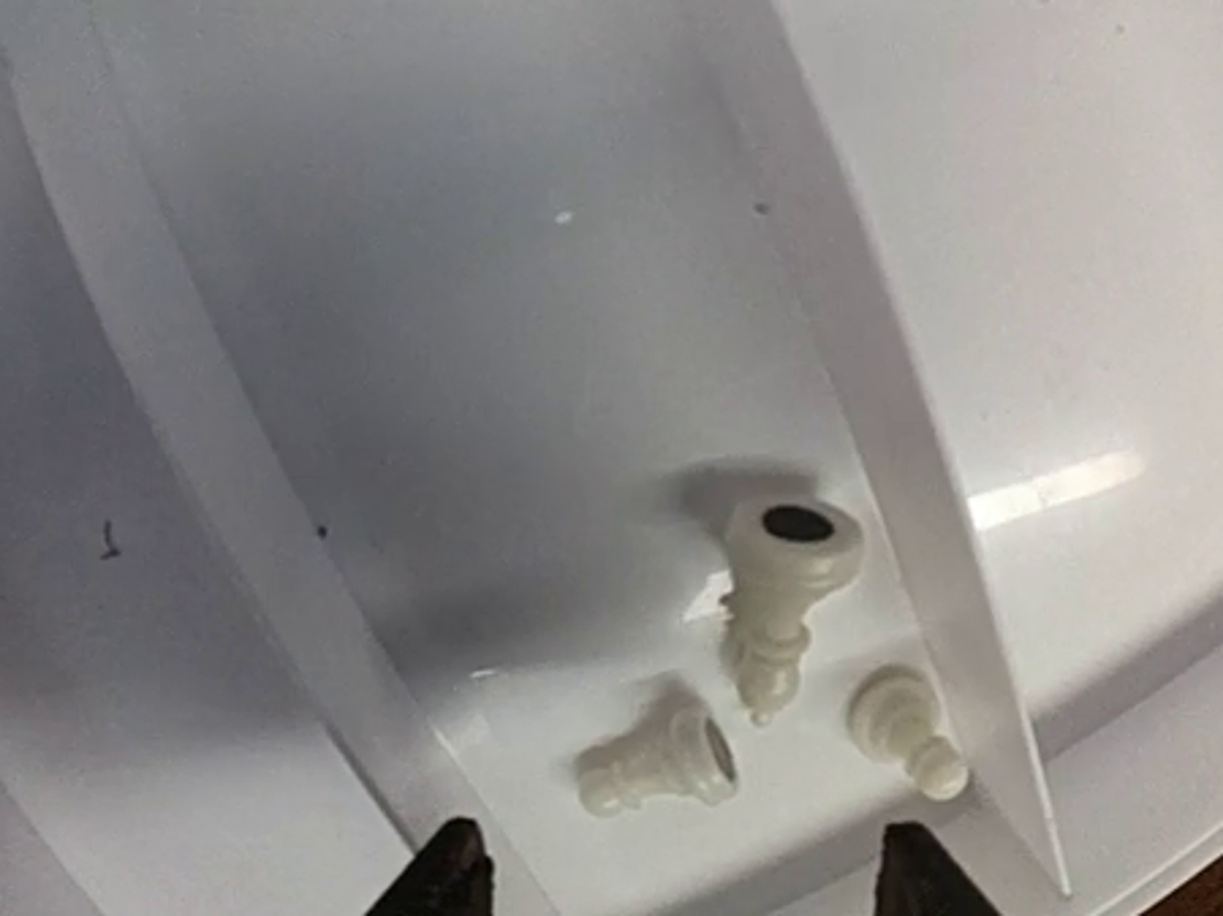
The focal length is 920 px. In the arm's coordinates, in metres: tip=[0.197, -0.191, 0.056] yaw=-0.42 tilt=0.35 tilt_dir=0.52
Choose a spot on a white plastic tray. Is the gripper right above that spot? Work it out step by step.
White plastic tray: pixel (384, 164)
Spot straight below the gripper: (627, 695)
Offset right in the image ≈ -0.033 m
Offset up in the image ≈ 0.079 m
Image right, in the arm's axes = (cos(yaw), sin(yaw)) = (cos(-0.42), sin(-0.42)) = (0.913, -0.408)
Image up, in the arm's axes = (-sin(yaw), cos(yaw)) = (0.408, 0.913)
Move = offset right × image right + offset up × image up = -0.033 × (0.913, -0.408) + 0.079 × (0.408, 0.913) = (0.002, 0.086) m
New position = tip + move = (0.197, -0.191) + (0.002, 0.086) = (0.199, -0.105) m
Length of the move = √(0.002² + 0.086²) = 0.086 m
Lined up (within 0.02 m)? 0.086 ≥ 0.02, so no
